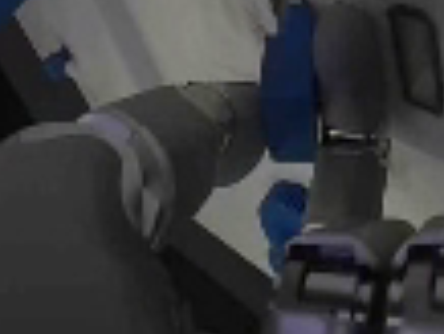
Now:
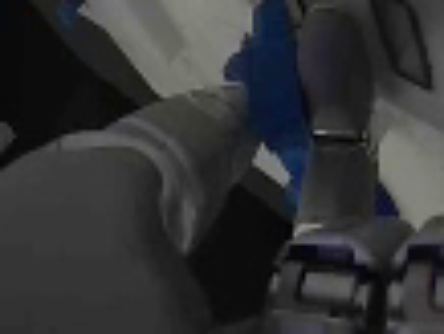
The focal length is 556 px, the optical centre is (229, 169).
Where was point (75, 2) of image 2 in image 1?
[62, 57]
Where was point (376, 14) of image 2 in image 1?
[394, 33]
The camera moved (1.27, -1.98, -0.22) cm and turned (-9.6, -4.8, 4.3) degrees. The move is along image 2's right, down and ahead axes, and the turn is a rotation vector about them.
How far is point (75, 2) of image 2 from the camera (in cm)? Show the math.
Match in image 1: (62, 57)
Lens distortion: too large to triangulate
Depth by eye ≈ 30.0 cm
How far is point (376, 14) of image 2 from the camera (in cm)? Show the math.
Match in image 1: (394, 33)
Lens distortion: too large to triangulate
Depth by eye ≈ 11.1 cm
